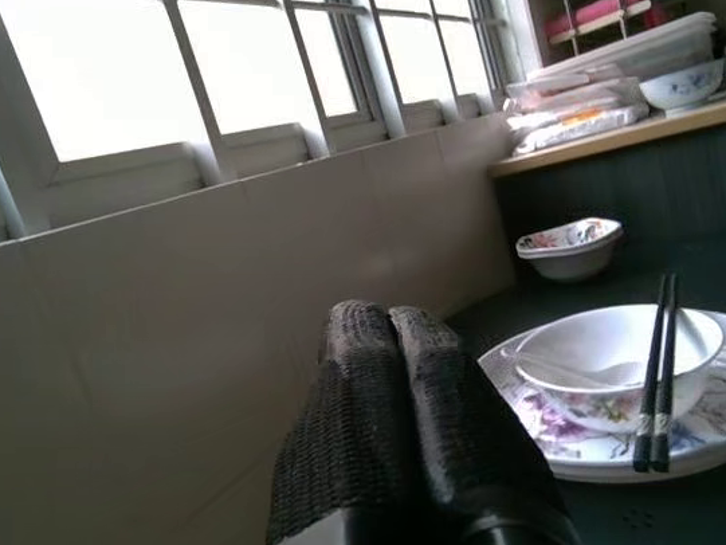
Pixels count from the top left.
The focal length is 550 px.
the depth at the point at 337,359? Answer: around 73 millimeters
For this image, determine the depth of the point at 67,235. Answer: around 351 millimeters
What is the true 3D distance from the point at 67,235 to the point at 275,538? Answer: around 346 millimeters
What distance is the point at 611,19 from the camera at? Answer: around 1160 millimeters
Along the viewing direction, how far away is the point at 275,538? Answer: around 62 millimeters
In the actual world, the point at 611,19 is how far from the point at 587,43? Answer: around 68 millimeters
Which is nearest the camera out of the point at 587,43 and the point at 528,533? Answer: the point at 528,533
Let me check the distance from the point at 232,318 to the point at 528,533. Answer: around 409 millimeters
